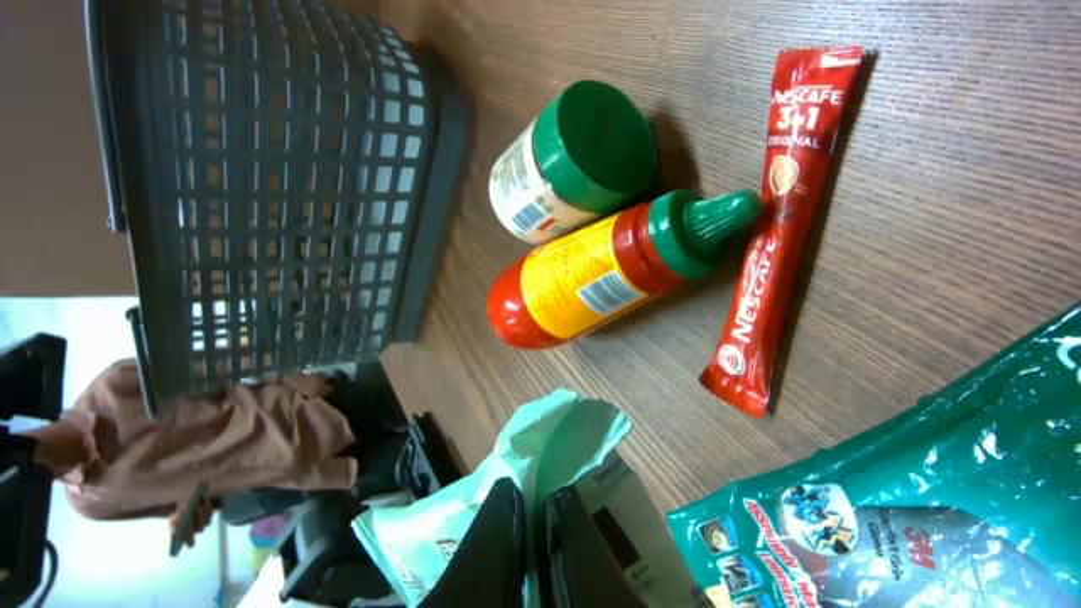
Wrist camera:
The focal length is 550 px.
[request] If the gripper were directly over the green-lidded jar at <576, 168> but should be over the red sachet at <816, 70>, which way should it shift to correct the error, left or right?
A) left
B) right
[reply] B
[request] A tray lid slides in from the camera's right side. Which is hidden last: the red sauce bottle at <625, 260> or the red sachet at <816, 70>?
A) the red sachet
B) the red sauce bottle
[reply] B
[request] With scissors working up from the picture's bottom, which of the red sauce bottle at <625, 260> or the red sachet at <816, 70> do they reach first?
A) the red sauce bottle
B) the red sachet
[reply] A
[request] Scanning the photo bottom row first and moving up, which gets encountered earlier, the red sauce bottle at <625, 260> or the green-lidded jar?
A) the red sauce bottle
B) the green-lidded jar
[reply] A
